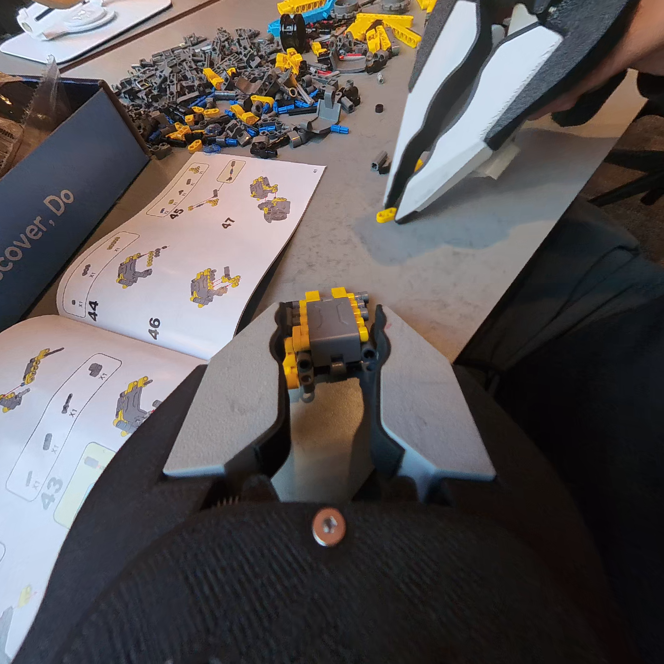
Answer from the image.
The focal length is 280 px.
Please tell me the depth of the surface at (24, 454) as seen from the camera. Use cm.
13.2 cm.

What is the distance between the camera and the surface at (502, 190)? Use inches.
8.0 in.

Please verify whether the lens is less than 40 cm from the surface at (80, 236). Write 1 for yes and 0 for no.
1

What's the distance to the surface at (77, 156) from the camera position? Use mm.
197 mm.

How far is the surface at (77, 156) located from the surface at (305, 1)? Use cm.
36.7 cm.

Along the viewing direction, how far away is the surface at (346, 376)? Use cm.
15.1 cm.

